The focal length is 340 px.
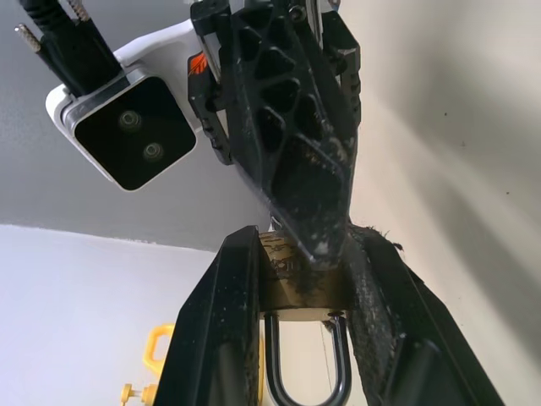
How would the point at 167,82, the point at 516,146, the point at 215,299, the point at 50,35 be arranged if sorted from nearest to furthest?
the point at 215,299, the point at 50,35, the point at 167,82, the point at 516,146

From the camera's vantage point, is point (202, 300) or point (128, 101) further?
point (128, 101)

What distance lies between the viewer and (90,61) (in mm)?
116

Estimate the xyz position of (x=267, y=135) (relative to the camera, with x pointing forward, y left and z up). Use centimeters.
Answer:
(7.1, 0.1, 1.5)

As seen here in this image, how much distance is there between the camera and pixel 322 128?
0.226 ft

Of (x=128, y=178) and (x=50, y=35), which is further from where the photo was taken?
(x=128, y=178)

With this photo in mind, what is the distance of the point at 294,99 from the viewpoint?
0.240ft

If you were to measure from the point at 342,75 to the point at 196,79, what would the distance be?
0.172 ft

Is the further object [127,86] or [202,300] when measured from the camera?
[127,86]

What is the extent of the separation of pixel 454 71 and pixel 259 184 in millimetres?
208

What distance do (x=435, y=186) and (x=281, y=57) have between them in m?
0.178

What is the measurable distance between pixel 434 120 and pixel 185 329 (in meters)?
0.227

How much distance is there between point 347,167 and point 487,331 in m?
0.155

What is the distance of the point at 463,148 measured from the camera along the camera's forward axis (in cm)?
19.9

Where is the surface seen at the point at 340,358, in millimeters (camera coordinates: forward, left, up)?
(90, -19, -42)

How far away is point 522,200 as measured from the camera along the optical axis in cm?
15.6

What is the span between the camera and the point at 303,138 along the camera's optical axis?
0.227ft

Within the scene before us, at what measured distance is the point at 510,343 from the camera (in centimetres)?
15.3

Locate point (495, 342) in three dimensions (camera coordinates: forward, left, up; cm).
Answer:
(16.1, -11.0, -6.8)

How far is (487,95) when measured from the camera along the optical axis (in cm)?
18.6

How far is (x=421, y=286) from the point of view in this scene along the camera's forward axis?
68 mm

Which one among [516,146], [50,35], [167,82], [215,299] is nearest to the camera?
[215,299]
